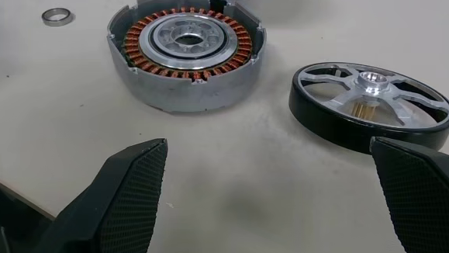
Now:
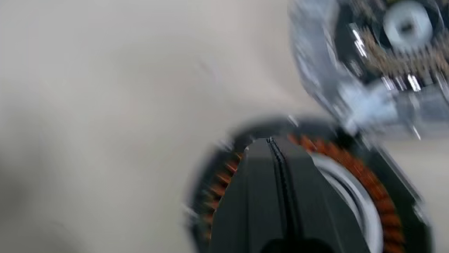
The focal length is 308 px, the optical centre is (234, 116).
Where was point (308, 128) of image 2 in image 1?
[192, 2]
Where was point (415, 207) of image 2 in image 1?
[258, 27]
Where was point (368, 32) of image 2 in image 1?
out of view
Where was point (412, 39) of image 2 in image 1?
out of view
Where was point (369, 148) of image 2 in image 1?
[231, 7]
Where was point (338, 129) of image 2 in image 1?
out of view
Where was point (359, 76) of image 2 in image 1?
out of view
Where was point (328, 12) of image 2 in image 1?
out of view
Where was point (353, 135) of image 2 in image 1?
out of view
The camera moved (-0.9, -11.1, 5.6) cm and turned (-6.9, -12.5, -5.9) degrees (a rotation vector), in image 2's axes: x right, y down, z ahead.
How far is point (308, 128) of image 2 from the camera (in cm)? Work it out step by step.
Same point in image 1: (192, 2)
Lens distortion: small
Without the rotation = (192, 2) rotated by (6.9, 12.5, 5.9) degrees = (274, -43)
Shift in y = -43 - 128 = -171 px
Pixels from centre = -43 - 116 = -159 px
Depth = (focal length * move down - pixels from centre * move ahead) / shift = (308 * (-11.1) - (-159) * 5.6) / (-171) = (-3418.8 - (-890.4)) / (-171) = -2528.4 / (-171) = 14.8 cm
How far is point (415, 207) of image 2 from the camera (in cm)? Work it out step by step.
Same point in image 1: (258, 27)
Lens distortion: small
Without the rotation = (258, 27) rotated by (6.9, 12.5, 5.9) degrees = (343, -13)
Shift in y = -13 - 207 = -220 px
Pixels from centre = -13 - 116 = -129 px
Depth = (focal length * move down - pixels from centre * move ahead) / shift = (308 * (-11.1) - (-129) * 5.6) / (-220) = (-3418.8 - (-722.4)) / (-220) = -2696.4 / (-220) = 12.3 cm
